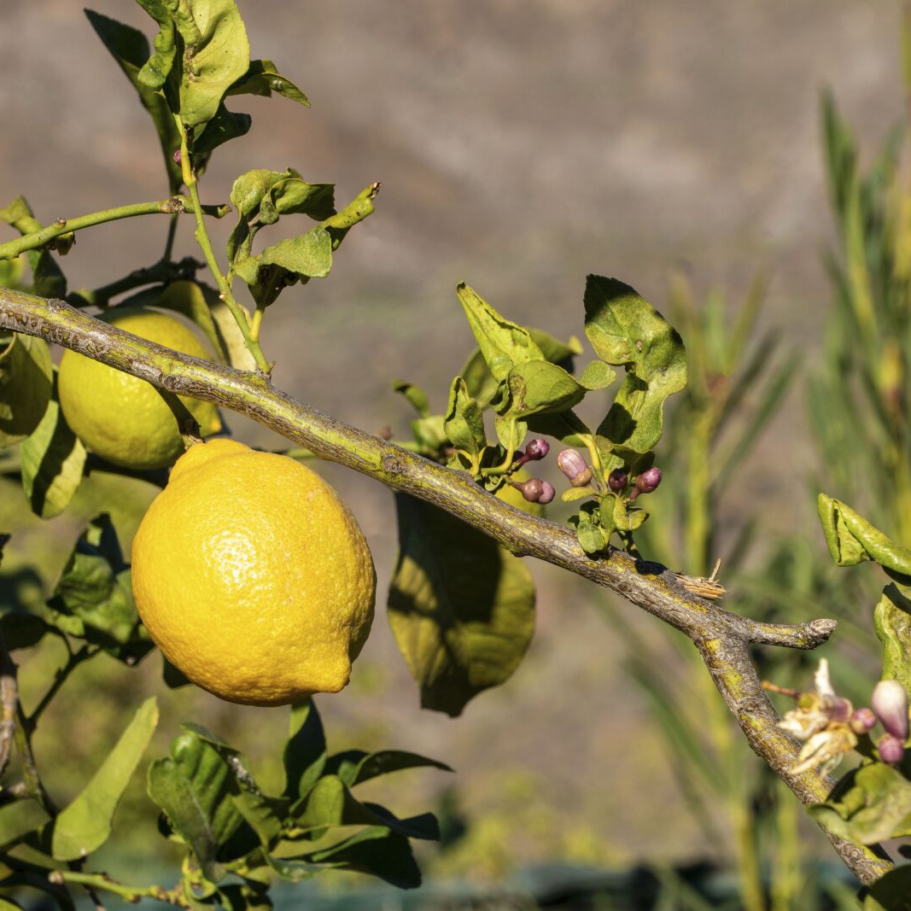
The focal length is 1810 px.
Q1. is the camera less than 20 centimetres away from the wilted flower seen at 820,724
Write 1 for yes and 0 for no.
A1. 0

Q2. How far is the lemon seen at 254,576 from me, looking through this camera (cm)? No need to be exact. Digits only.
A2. 54

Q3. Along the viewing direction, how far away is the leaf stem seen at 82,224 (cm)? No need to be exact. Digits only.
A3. 54

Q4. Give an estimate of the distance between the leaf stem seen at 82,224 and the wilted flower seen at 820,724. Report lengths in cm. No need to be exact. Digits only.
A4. 26

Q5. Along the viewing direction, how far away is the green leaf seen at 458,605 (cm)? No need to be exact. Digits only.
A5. 64

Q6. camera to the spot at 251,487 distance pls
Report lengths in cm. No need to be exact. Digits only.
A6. 55

